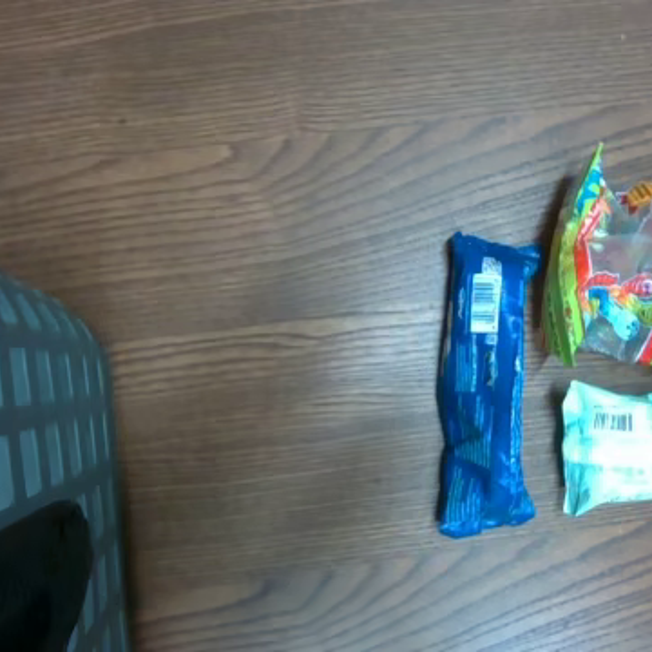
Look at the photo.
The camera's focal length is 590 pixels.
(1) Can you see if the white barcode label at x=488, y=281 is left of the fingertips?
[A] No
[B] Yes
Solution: [A] No
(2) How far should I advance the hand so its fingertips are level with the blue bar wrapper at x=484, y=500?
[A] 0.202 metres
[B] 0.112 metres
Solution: [A] 0.202 metres
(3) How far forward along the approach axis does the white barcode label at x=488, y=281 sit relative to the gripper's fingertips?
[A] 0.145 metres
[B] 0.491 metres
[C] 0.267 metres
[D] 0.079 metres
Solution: [C] 0.267 metres
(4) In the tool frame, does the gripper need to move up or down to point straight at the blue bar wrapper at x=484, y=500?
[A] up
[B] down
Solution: [B] down
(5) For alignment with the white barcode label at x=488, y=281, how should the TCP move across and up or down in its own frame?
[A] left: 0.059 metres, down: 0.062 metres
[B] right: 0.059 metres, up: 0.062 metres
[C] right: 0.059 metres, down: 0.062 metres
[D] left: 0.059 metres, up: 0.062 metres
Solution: [C] right: 0.059 metres, down: 0.062 metres
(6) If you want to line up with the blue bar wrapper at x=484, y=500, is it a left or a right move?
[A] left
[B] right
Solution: [B] right
